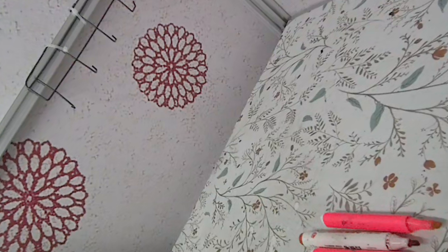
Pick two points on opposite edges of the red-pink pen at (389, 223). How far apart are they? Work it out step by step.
True size ≈ 11.4 cm
Edges: (322, 220), (441, 226)
Size in pixels = √((441 − 322)² + (226 − 220)²) = 119 px
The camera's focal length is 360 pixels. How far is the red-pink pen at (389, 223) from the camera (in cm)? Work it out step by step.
Depth = focal length × true size ÷ size in pixels = 360 × 11.4 ÷ 119 = 34.5 cm
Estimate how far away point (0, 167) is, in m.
0.647
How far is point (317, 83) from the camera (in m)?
0.565
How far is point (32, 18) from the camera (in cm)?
65.8
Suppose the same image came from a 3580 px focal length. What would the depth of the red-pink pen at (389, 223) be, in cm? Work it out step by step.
Depth = focal length × true size ÷ size in pixels = 3580 × 11.4 ÷ 119 = 343.0 cm
